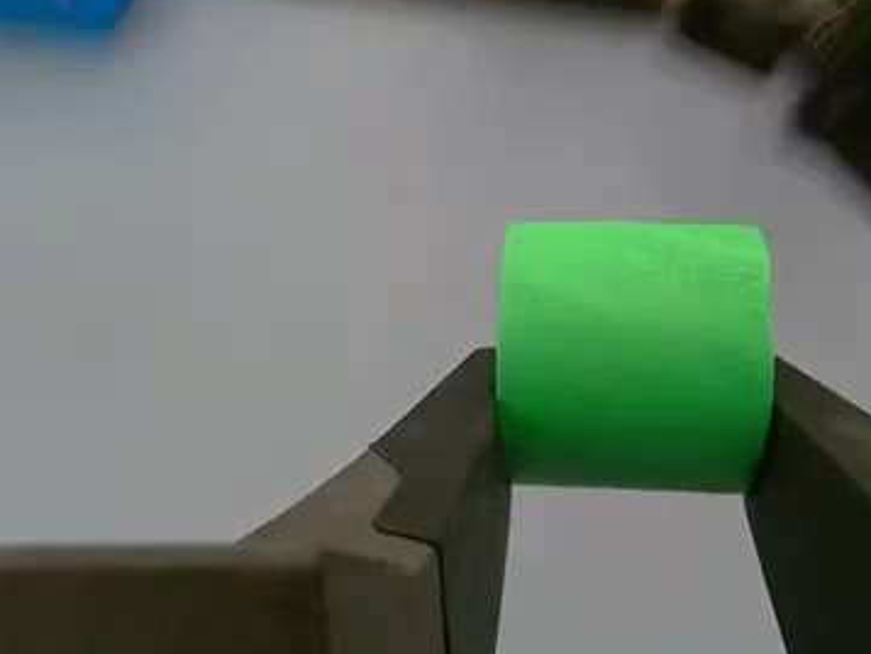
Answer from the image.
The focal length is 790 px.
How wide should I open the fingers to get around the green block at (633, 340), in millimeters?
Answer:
30
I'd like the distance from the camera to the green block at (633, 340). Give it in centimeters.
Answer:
9
